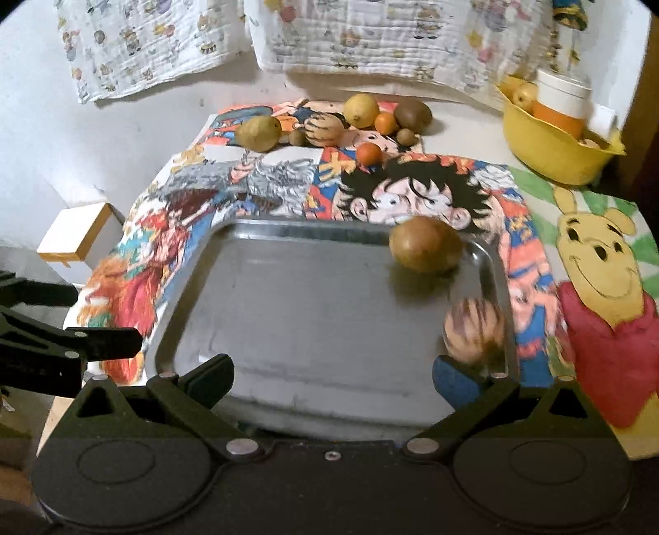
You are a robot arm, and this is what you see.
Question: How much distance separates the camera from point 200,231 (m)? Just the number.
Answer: 0.335

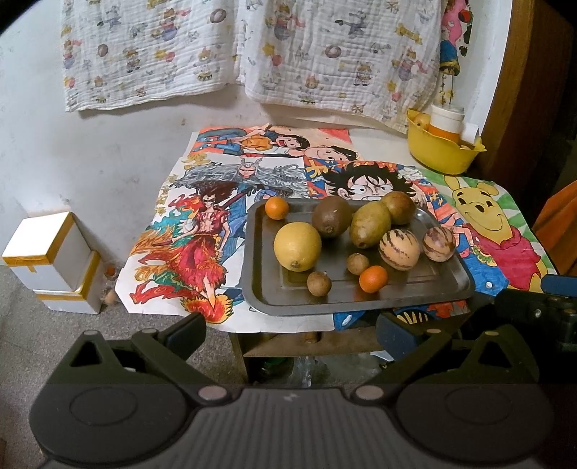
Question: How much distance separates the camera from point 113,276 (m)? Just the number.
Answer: 0.949

